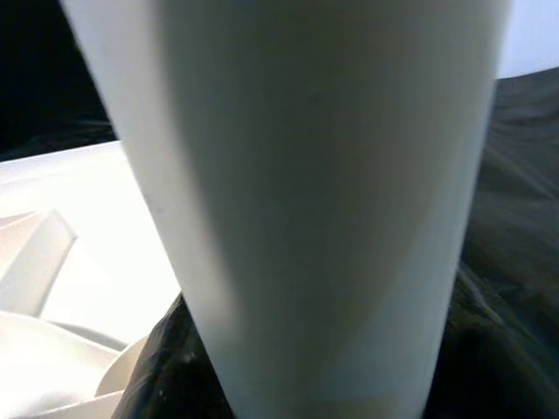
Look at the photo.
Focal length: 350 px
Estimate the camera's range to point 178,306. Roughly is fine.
7 cm
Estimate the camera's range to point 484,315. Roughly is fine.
6 cm
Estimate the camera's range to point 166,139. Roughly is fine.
5 cm
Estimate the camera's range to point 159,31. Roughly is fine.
4 cm
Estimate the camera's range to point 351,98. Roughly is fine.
4 cm
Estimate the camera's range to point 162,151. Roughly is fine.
5 cm
